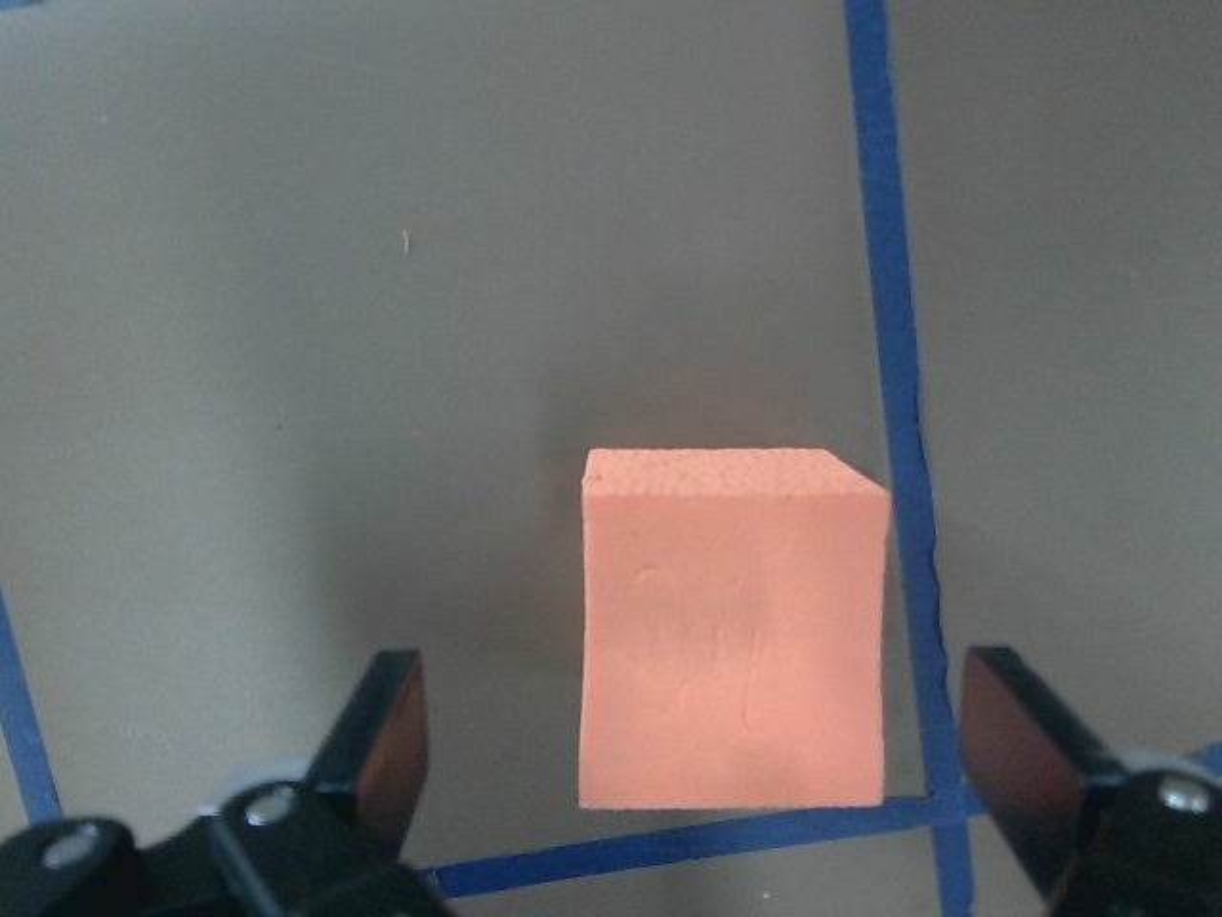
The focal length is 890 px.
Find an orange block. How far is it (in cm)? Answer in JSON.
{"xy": [732, 692], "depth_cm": 17.3}
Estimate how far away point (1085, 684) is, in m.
0.24
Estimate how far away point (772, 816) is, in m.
0.24
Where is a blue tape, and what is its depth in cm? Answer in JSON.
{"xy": [27, 753], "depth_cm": 23.8}
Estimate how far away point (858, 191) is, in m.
0.22
